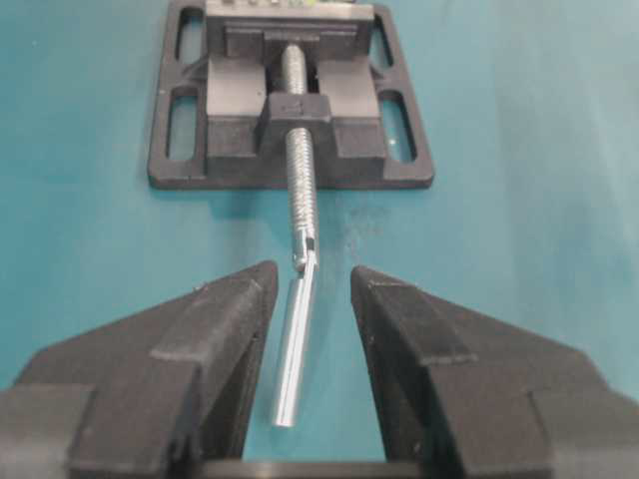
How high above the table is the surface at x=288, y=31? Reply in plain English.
Measured up from the table, the surface at x=288, y=31 is at 4.9 centimeters.
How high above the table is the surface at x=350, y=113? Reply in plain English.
Relative to the table, the height of the surface at x=350, y=113 is 2.9 centimeters.
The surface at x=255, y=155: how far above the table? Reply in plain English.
The surface at x=255, y=155 is 2.7 centimeters above the table.
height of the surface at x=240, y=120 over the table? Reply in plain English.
Relative to the table, the height of the surface at x=240, y=120 is 2.9 centimeters.
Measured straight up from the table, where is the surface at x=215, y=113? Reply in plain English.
The surface at x=215, y=113 is 3.0 centimeters above the table.
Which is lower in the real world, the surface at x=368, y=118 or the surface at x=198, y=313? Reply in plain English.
The one that's lower is the surface at x=368, y=118.
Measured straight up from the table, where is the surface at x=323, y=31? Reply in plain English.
Relative to the table, the height of the surface at x=323, y=31 is 4.9 centimeters.
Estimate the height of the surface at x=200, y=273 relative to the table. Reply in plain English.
Measured up from the table, the surface at x=200, y=273 is at 0.0 centimeters.
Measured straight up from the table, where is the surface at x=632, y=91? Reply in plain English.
The surface at x=632, y=91 is 0.0 centimeters above the table.
